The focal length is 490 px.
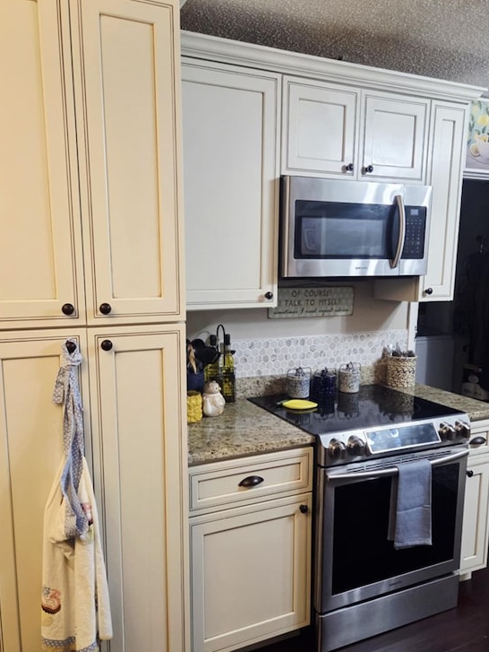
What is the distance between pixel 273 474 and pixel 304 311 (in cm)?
97

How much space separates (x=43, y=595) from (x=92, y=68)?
1544mm

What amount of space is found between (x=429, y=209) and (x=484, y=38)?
727mm

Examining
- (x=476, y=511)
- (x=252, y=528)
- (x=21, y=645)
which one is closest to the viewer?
(x=21, y=645)

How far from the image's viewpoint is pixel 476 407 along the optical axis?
237 centimetres

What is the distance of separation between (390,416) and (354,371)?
0.47 meters

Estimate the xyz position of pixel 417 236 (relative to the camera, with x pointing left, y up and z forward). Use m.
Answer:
(-0.82, 0.42, 2.35)

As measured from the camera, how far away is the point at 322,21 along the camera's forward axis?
2027 mm

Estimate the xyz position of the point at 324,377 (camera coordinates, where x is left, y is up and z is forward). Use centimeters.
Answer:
(-39, -25, 241)

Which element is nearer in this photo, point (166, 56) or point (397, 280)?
point (166, 56)

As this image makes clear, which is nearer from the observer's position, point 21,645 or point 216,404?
point 21,645

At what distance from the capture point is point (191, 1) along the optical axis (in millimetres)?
1847

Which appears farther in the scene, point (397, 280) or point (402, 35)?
point (397, 280)

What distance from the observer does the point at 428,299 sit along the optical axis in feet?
8.44

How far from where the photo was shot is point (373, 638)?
6.76ft

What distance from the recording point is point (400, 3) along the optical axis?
1.88m

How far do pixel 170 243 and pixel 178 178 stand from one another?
201 millimetres

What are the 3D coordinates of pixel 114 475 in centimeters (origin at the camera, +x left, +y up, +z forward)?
(41, -48, 152)

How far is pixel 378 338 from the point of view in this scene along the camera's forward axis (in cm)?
280

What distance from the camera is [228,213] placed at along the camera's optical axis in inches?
79.1

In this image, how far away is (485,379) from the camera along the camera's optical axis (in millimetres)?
4046

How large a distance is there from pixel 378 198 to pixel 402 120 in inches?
15.9

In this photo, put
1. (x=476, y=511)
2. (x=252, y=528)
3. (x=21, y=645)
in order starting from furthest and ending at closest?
1. (x=476, y=511)
2. (x=252, y=528)
3. (x=21, y=645)
